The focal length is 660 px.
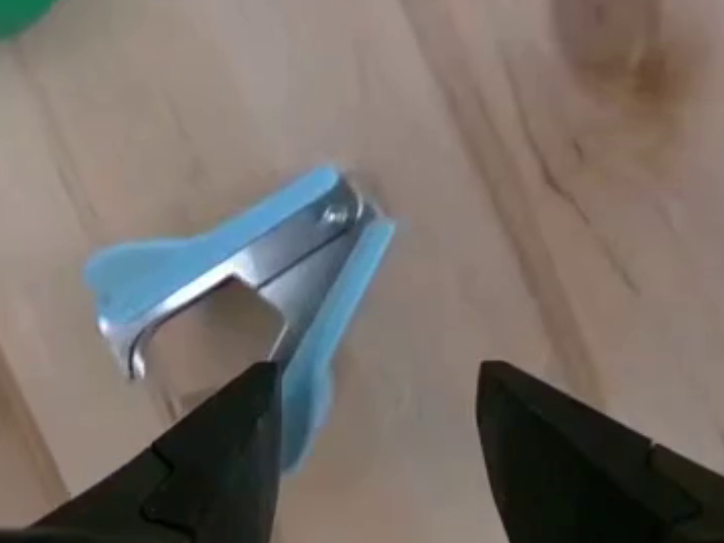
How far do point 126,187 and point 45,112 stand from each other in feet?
0.09

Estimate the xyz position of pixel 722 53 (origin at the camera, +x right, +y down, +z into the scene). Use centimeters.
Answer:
(5.9, -3.6, 10.9)

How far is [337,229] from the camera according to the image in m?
0.12

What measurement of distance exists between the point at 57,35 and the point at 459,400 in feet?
0.39

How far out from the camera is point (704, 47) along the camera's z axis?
10.9 centimetres

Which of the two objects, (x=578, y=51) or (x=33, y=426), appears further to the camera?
(x=33, y=426)

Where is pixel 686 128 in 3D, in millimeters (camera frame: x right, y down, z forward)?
(55, -24, 112)

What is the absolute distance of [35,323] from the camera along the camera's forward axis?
0.532ft

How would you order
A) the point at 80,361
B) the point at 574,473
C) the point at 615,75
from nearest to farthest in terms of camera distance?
the point at 574,473 → the point at 615,75 → the point at 80,361

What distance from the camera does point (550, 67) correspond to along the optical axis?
116mm

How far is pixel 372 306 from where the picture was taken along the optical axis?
13.6cm

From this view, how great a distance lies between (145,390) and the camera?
0.16m

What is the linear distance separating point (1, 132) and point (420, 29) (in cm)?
10.2

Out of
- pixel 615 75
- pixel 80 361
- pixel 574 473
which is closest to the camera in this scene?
pixel 574 473

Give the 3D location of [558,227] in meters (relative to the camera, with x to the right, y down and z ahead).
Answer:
(0.036, -0.008, 0.121)

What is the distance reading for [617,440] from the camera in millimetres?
76

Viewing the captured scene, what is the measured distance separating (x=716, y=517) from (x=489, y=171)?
0.07 metres

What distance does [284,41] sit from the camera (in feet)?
0.42

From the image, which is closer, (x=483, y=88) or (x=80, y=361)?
(x=483, y=88)

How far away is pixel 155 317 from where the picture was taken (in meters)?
0.12

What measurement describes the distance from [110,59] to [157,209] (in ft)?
0.11

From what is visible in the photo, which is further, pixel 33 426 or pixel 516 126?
pixel 33 426
